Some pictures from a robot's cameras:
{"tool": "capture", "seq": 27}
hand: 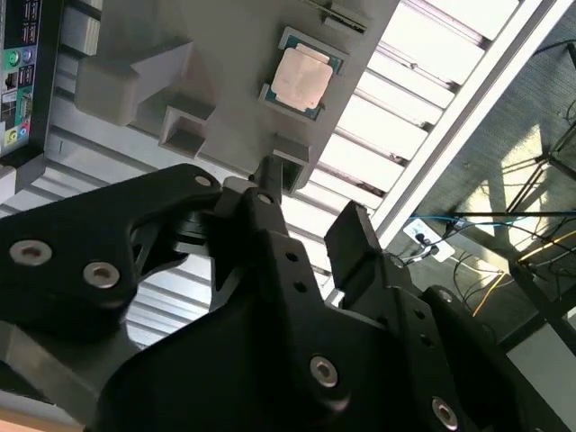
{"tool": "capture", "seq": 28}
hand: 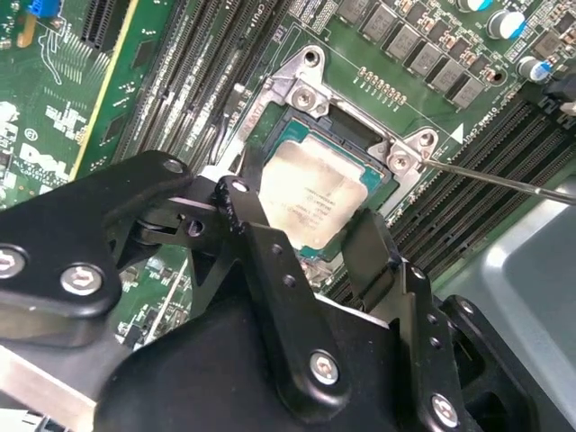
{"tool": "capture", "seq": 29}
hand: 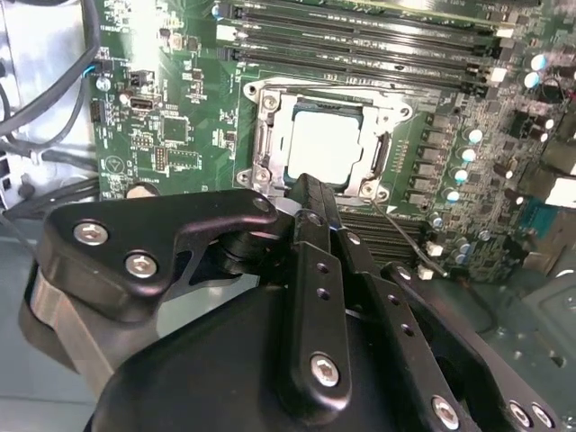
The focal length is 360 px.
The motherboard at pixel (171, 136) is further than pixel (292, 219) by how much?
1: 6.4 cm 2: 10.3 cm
2
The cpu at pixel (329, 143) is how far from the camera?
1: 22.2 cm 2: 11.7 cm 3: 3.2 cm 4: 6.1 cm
1
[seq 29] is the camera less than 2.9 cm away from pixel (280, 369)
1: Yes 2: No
2
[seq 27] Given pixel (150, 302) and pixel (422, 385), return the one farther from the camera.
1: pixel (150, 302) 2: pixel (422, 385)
1
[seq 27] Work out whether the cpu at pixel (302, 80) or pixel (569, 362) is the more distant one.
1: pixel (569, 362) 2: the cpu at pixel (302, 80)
1
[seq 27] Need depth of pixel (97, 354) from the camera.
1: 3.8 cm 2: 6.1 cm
2
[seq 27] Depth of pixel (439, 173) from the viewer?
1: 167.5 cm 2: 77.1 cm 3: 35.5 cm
3
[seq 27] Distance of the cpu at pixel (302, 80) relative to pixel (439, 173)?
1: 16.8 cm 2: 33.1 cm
1
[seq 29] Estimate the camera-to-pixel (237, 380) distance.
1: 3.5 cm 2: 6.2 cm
2
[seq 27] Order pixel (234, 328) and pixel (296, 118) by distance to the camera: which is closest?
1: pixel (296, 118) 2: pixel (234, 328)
2
